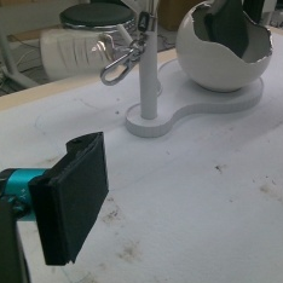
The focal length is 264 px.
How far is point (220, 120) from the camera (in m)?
0.355
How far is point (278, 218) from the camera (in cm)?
23.9
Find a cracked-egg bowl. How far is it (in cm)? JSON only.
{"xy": [224, 55], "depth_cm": 31.8}
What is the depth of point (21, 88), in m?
1.547
